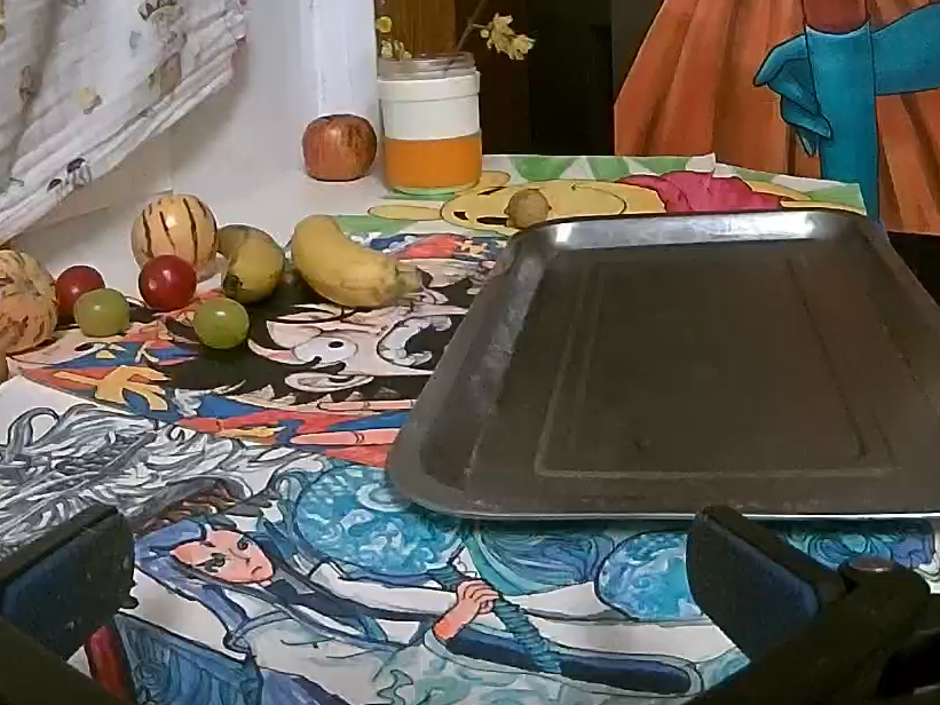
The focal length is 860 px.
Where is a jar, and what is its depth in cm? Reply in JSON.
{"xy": [431, 123], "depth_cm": 66.7}
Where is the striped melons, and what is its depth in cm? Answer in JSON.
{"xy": [5, 299], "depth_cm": 37.9}
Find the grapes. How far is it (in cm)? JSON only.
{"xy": [102, 310], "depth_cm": 41.5}
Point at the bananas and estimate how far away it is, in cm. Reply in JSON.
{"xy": [342, 262], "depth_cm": 43.2}
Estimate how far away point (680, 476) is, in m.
0.259
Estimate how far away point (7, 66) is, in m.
0.448
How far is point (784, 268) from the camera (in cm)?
42.3
